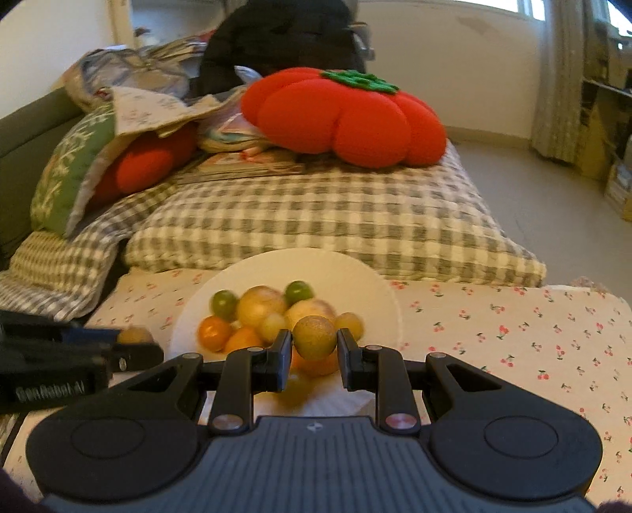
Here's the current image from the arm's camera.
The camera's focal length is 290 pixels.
Range to the green patterned pillow at [71, 165]?
1) 22 centimetres
2) 38 centimetres

2

Range to the point at [459, 196]?
1) 36 centimetres
2) 25 centimetres
3) 51 centimetres

1

Range to the white paper plate at [371, 284]?
1) 16 centimetres
2) 28 centimetres

2

Range to the similar round fruit at [315, 337]?
1) 7 centimetres
2) 10 centimetres
3) 5 centimetres
4) 14 centimetres

4

Range to the point at [252, 163]?
1) 49 centimetres
2) 26 centimetres
3) 8 centimetres
4) 14 centimetres

1

